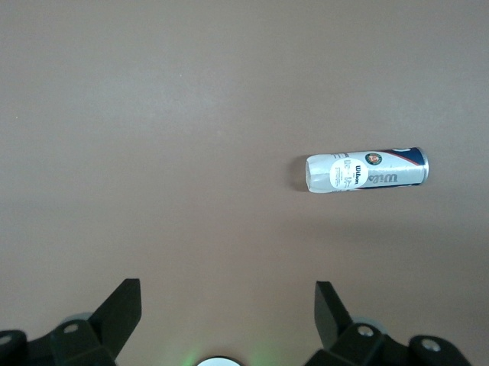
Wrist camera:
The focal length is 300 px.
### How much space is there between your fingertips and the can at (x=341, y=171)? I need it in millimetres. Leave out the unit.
433

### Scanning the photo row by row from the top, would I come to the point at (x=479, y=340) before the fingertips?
no

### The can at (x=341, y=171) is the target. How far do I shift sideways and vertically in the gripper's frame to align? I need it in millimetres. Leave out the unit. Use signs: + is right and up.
(185, 55)

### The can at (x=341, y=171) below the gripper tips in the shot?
no

